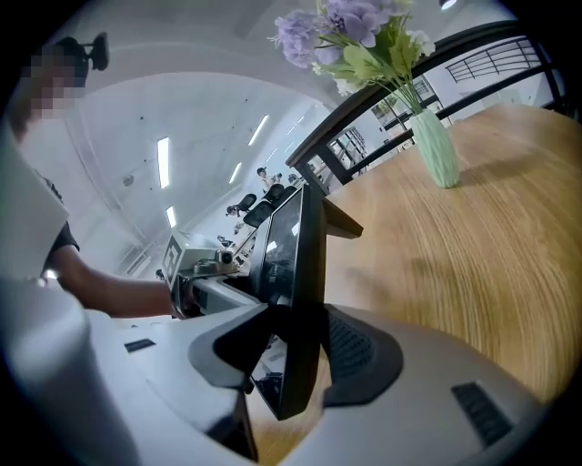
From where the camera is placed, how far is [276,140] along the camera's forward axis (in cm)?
433.6

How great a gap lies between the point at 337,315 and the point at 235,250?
2816 millimetres

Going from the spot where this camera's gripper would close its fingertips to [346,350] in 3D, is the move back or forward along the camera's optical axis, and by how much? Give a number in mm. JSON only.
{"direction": "back", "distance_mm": 44}

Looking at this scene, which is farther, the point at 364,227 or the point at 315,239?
the point at 364,227

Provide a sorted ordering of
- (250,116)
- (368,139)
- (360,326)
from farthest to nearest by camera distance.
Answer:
(368,139), (250,116), (360,326)

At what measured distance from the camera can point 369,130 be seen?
12.913 feet

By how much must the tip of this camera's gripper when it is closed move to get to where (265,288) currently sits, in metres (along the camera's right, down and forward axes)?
(-0.018, -0.004, 0.013)

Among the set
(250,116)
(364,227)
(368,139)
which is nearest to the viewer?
(364,227)

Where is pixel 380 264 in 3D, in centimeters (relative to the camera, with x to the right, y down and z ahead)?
(12.7, 4.2, 17.7)

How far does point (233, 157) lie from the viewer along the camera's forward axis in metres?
4.336

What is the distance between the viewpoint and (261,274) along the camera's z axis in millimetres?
130

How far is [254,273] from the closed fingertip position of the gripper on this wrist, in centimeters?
5.0

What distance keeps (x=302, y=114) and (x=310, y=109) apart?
309mm

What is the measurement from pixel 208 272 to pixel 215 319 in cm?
12.7

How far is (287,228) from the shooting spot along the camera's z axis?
120 millimetres

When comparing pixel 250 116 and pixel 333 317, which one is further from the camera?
pixel 250 116

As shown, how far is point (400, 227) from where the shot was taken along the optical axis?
189 millimetres

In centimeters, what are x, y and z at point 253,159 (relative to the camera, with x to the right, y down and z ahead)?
(-154.0, -294.8, 484.0)

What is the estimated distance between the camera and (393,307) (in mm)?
123

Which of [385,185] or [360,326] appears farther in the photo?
[385,185]

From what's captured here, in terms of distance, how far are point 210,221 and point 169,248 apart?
5.387 metres

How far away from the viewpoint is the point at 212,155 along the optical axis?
3496 mm

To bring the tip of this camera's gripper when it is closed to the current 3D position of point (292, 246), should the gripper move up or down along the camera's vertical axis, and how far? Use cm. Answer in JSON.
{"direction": "up", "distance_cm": 4.4}

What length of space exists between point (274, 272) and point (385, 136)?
626.7cm

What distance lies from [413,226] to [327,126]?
518 mm

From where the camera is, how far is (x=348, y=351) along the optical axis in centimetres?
6.1

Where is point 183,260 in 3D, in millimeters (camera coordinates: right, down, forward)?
(-139, 32, 146)
